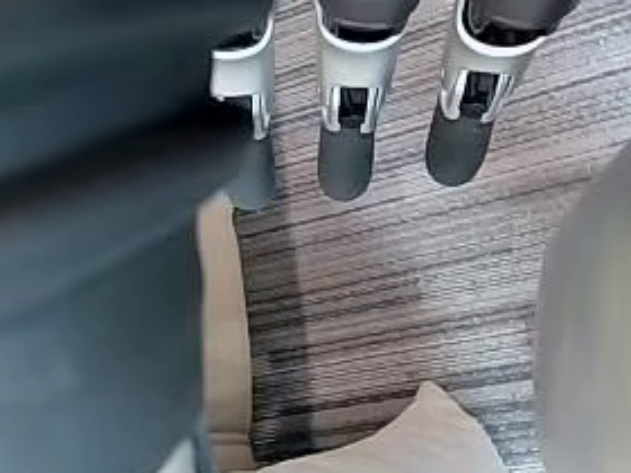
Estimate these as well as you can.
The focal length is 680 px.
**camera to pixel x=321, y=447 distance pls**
about 0.539m

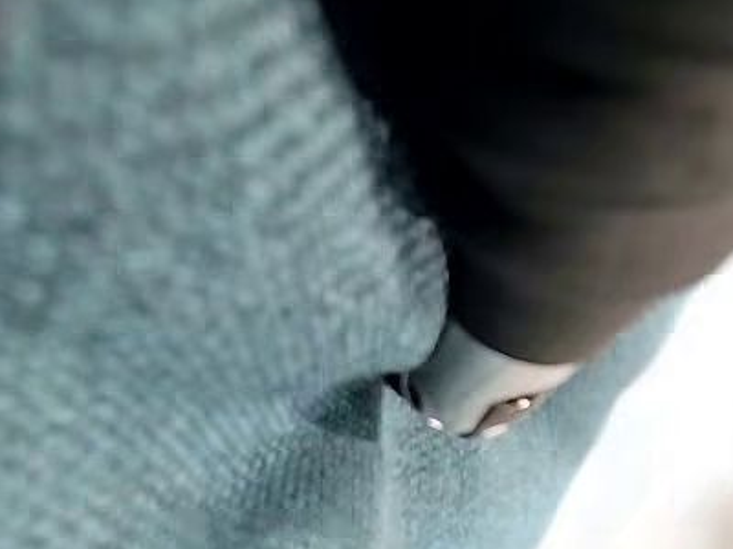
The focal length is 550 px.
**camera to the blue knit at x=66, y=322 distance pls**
about 0.053m

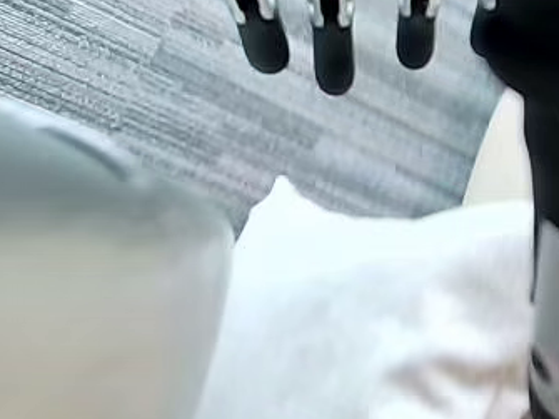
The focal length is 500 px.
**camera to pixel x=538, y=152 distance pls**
about 0.064m

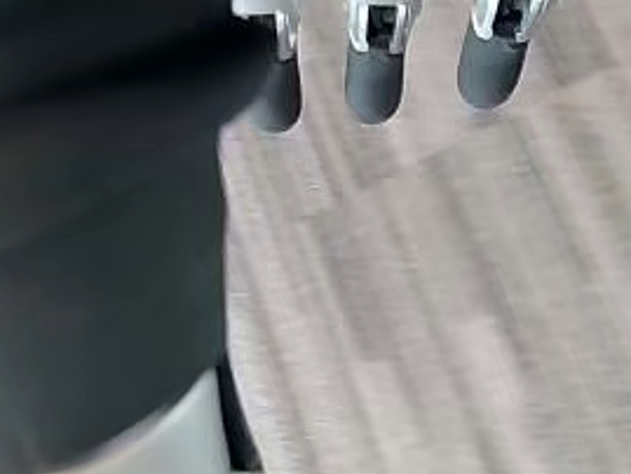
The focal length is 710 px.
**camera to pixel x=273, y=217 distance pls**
about 0.699m

